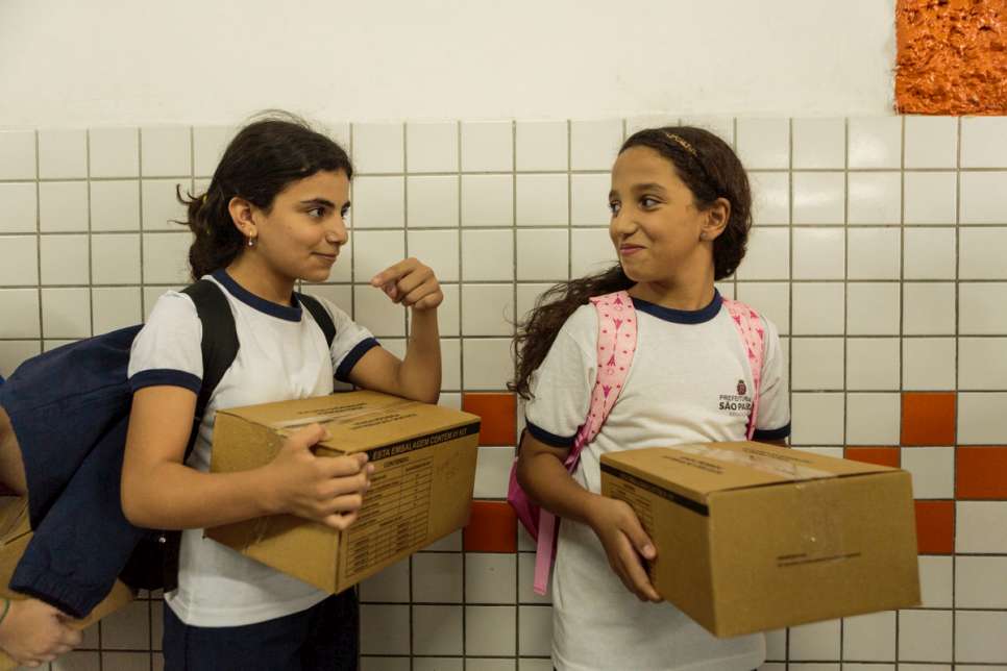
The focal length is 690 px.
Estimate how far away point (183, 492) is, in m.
0.837
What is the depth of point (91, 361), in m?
0.991
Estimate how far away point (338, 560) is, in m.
0.800
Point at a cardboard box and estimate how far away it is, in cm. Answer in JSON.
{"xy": [770, 533], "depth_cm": 73.2}
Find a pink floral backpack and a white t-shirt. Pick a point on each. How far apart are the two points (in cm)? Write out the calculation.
Pink floral backpack: at (607, 397), depth ≈ 97.7 cm
White t-shirt: at (247, 382), depth ≈ 95.9 cm
Offset across the image ≈ 50.3 cm
Depth offset = 97.7 - 95.9 = 1.8 cm
Total distance = √(offset across the image² + depth offset²) = √(50.3² + 1.8²) = 50.3 cm
